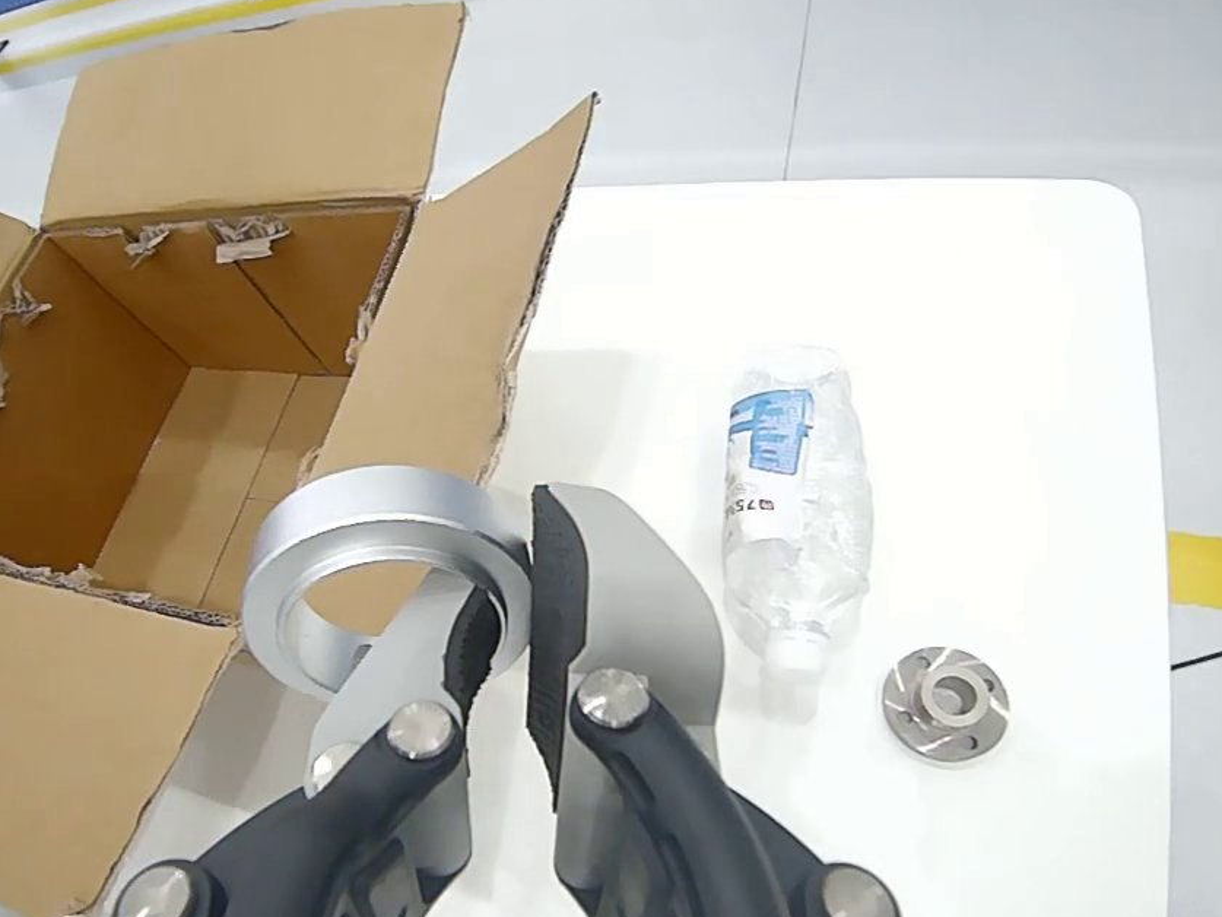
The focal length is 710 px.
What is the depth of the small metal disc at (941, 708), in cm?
35.8
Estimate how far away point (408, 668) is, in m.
0.10
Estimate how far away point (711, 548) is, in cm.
42.0
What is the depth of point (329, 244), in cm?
40.3
